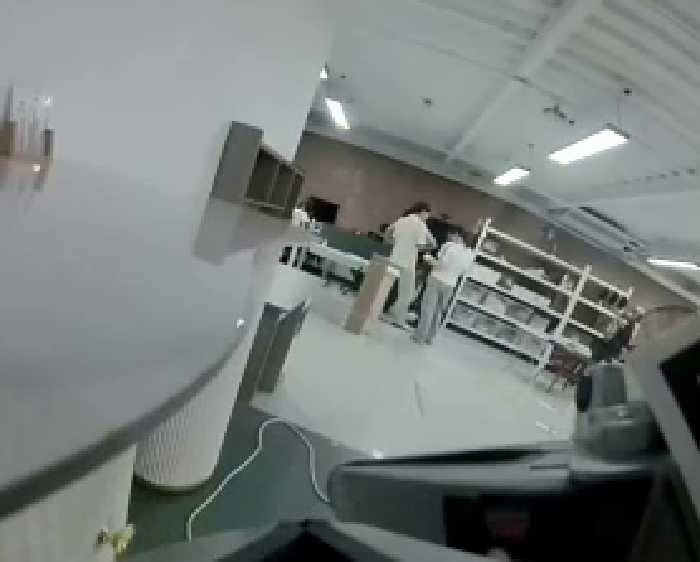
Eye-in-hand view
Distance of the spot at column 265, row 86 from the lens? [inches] about 58.0 inches
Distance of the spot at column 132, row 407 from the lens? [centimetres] about 7.8 centimetres
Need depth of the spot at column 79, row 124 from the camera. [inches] about 25.2 inches
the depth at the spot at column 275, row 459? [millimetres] about 1111 millimetres
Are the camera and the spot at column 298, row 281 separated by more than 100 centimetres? yes
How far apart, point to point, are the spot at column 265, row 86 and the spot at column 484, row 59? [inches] about 92.2 inches
